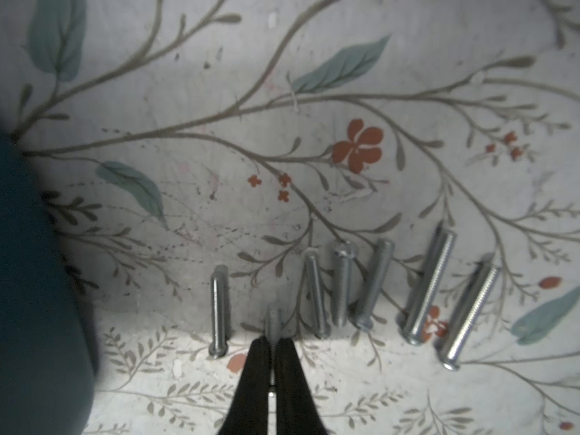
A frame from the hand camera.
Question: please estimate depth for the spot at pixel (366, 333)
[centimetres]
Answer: Close to 10.6 cm.

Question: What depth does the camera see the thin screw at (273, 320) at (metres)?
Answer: Somewhere near 0.097 m.

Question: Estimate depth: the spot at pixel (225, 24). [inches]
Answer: Depth: 2.6 in.

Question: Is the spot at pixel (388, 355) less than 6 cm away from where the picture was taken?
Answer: No.

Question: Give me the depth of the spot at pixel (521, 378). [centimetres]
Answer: It's about 12.1 cm away.

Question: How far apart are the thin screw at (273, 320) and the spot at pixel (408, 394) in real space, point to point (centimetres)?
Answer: Roughly 7.7 cm.

